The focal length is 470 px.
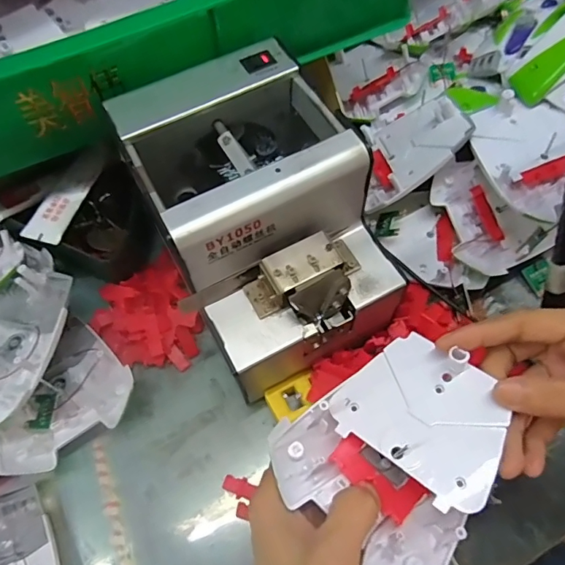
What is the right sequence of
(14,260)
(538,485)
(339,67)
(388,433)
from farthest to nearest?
(339,67) → (14,260) → (538,485) → (388,433)

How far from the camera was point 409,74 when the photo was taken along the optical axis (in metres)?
0.450

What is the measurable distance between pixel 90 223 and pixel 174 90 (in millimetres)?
145

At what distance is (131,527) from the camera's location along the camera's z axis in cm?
31.0

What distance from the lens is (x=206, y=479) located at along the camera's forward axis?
32.7cm

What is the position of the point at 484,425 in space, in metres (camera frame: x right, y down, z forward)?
(0.099, 0.071, 0.231)

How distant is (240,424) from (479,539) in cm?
17.4

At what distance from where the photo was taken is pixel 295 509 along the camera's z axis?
227mm

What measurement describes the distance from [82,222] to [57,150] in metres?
0.058

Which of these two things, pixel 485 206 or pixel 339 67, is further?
pixel 339 67

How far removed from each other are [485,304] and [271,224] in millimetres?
205

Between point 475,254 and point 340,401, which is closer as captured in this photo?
point 340,401

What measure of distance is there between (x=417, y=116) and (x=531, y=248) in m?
0.145

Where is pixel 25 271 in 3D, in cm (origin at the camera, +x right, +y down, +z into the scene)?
(-18.6, -0.8, 34.1)

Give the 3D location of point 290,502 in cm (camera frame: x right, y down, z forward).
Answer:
(0.4, 10.6, 22.7)

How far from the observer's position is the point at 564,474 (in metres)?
0.319

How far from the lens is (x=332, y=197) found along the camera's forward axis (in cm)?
31.3

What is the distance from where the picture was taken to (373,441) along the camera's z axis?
0.774 feet

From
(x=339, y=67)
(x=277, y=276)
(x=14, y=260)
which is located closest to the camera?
(x=277, y=276)

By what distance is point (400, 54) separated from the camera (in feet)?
1.505

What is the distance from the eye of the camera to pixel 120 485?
0.321 metres

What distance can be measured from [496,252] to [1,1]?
1.353 feet

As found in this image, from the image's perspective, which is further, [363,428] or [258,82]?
[258,82]
